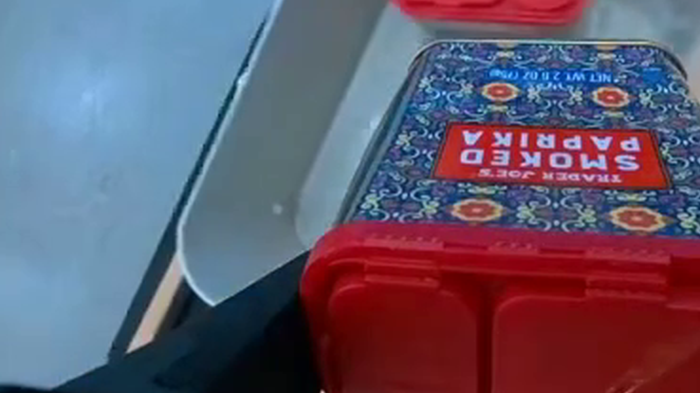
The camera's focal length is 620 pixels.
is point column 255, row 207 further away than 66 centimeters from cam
No
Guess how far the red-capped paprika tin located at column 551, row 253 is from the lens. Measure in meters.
I'd estimate 0.077 meters.
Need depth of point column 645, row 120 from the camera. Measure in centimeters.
Close to 10.3 centimeters.
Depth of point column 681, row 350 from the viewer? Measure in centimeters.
Looks like 7.6 centimeters.
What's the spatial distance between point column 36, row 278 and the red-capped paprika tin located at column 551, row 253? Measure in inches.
approx 59.4 inches
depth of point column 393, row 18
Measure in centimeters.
Around 28.0 centimeters.
